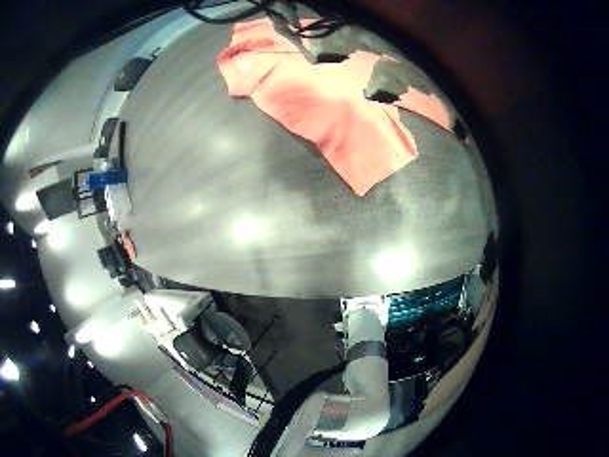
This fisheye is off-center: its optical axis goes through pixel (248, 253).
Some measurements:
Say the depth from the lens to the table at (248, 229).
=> around 30.0 centimetres
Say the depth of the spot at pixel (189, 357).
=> around 107.2 centimetres
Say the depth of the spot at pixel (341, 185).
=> around 18.5 centimetres
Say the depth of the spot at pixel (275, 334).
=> around 155.8 centimetres
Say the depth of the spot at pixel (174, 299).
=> around 162.1 centimetres
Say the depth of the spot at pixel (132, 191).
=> around 54.6 centimetres
